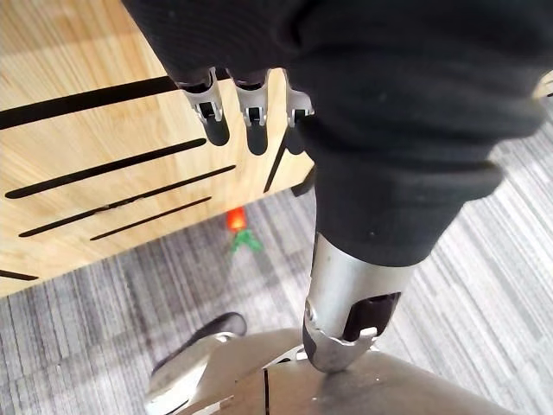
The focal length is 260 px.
Taking point [396, 221] as the reference, point [141, 78] is farther away by 13.3 cm.
In the real scene, point [141, 78] and the small orange vegetable at [236, 220] are separated by 46.1 cm, point to point.
From where the picture was taken, the small orange vegetable at [236, 220] is about 64.1 cm away.
The segment joining point [17, 222] and point [442, 217] has a length of 40.1 cm.
Between point [134, 290] and point [31, 175], the greater distance from the camera belongs to point [134, 290].
The distance separating point [31, 175] and point [149, 16] is roughly 25.8 cm.
